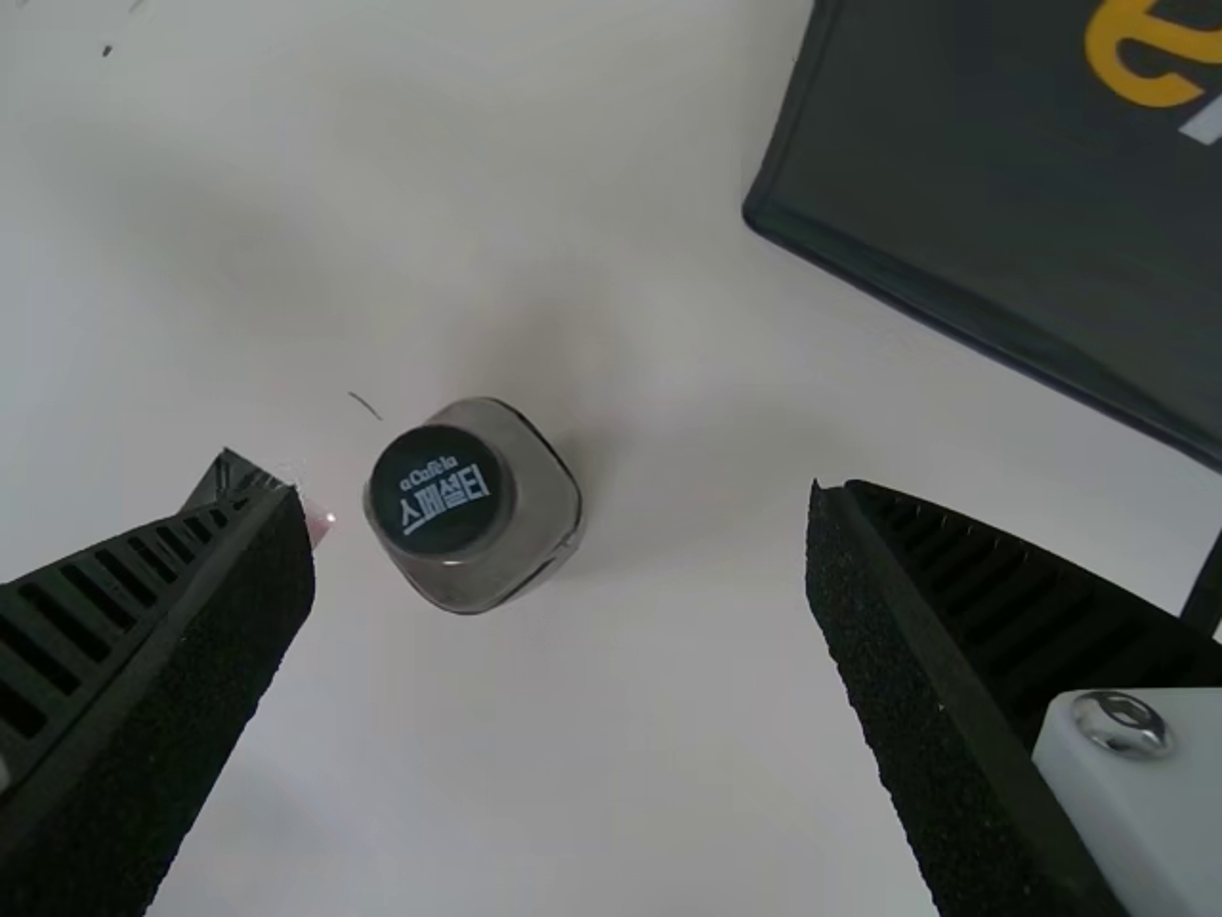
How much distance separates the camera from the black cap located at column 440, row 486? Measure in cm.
21.1 centimeters
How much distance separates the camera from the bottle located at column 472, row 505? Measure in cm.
21.1 centimeters
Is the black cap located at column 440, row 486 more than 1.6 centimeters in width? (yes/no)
yes
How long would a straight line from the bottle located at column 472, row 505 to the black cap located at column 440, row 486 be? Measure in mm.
11 millimeters
